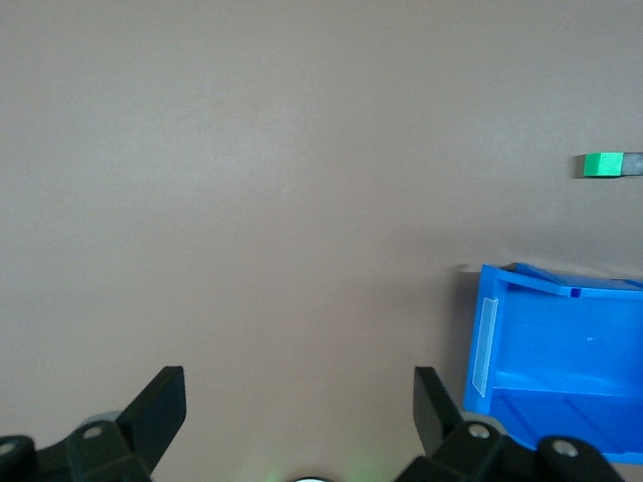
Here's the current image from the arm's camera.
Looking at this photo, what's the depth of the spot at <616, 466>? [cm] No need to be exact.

68 cm.

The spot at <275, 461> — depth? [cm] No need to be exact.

70 cm.

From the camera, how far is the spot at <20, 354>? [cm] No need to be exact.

68 cm.

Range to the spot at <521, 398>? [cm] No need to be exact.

65 cm.

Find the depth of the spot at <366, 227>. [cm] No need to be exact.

63 cm.

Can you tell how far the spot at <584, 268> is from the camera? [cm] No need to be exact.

63 cm.

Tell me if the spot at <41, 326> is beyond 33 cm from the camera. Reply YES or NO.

YES.

